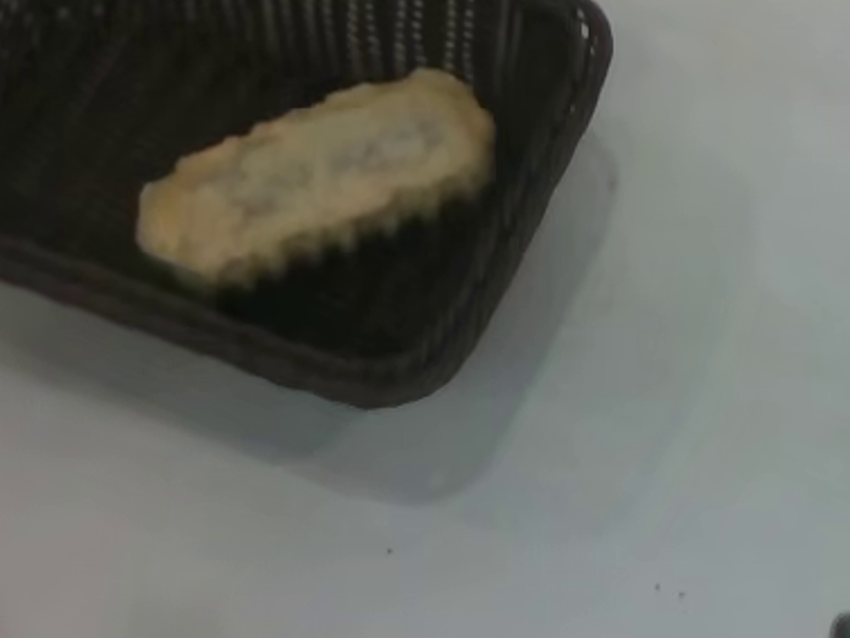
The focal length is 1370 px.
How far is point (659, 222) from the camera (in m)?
0.606
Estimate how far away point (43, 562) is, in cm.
53.1
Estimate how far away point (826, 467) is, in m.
0.554
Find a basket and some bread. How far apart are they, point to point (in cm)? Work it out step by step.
Basket: pixel (569, 43), depth ≈ 52.8 cm
Bread: pixel (321, 170), depth ≈ 53.6 cm
Difference in the image plane ≈ 10.8 cm
Depth difference = 53.6 - 52.8 = 0.8 cm
Distance = √(difference in the image plane² + depth difference²) = √(10.8² + 0.8²) = 10.8 cm
